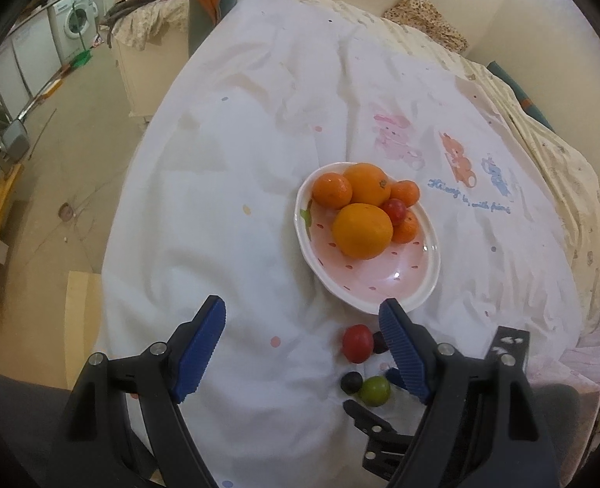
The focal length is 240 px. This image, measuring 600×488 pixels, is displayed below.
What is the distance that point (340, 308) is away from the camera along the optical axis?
0.24m

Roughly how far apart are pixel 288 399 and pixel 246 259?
13.5 centimetres

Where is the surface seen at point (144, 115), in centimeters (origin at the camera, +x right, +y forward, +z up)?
(-60.8, 68.8, 49.6)

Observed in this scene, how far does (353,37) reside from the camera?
18.45 inches

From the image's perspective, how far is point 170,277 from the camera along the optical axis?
191mm

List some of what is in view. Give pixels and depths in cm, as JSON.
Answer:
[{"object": "white printed bedsheet", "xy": [230, 206], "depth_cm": 22.4}]

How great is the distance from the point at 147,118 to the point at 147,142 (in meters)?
0.70

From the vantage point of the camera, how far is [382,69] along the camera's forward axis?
459 mm

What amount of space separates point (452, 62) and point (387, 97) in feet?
2.67

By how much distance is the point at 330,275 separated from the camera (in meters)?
0.23

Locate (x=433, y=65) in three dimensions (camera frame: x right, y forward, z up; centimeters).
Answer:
(50.9, 61.3, 67.7)

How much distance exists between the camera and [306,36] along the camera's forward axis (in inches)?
16.18

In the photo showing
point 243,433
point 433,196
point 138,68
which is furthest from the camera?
point 138,68

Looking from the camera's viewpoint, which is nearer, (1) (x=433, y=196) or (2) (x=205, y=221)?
(2) (x=205, y=221)

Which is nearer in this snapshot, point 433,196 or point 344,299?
point 344,299

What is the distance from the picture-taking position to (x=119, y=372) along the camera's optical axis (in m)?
0.06

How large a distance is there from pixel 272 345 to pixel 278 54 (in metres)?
0.48

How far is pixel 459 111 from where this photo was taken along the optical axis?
499 millimetres
